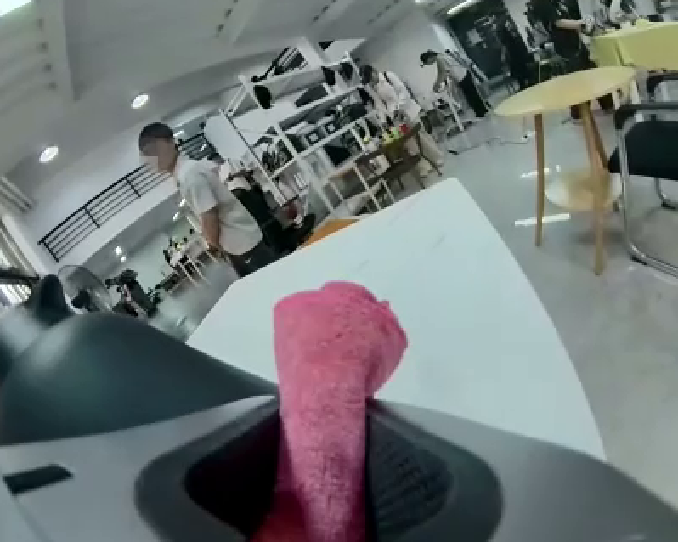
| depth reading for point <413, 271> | 33.1 cm |
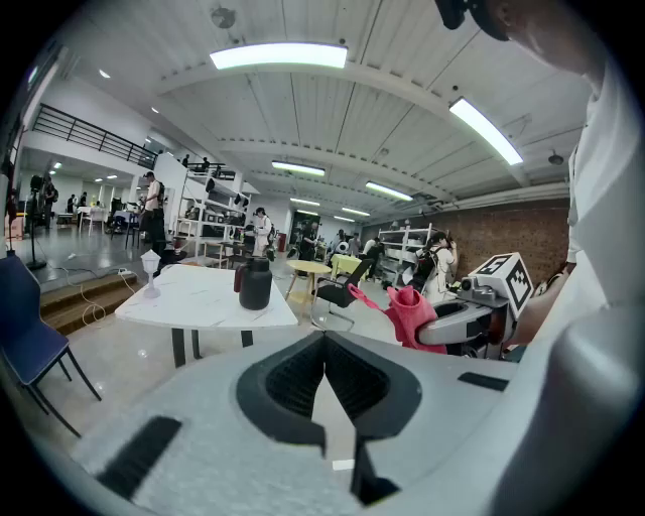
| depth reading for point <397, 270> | 435.3 cm |
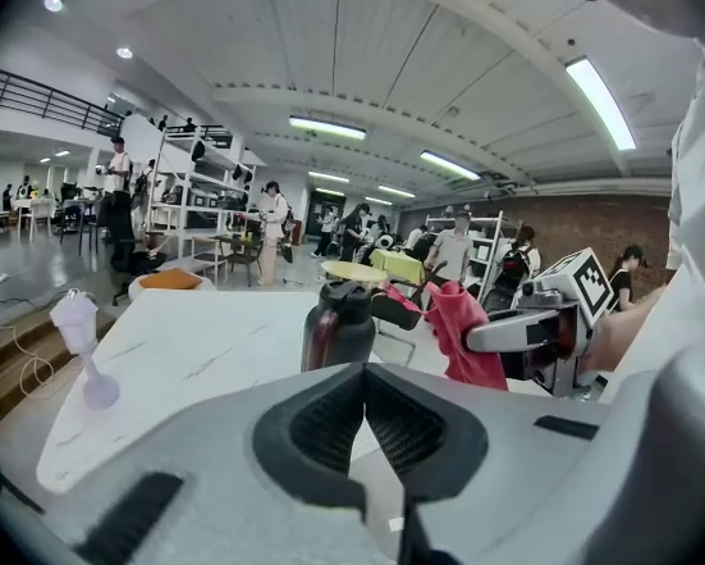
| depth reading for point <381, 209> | 564.2 cm |
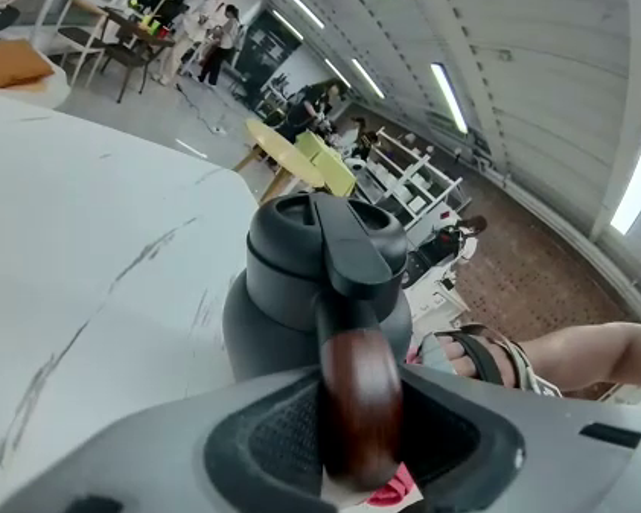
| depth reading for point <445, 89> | 243.7 cm |
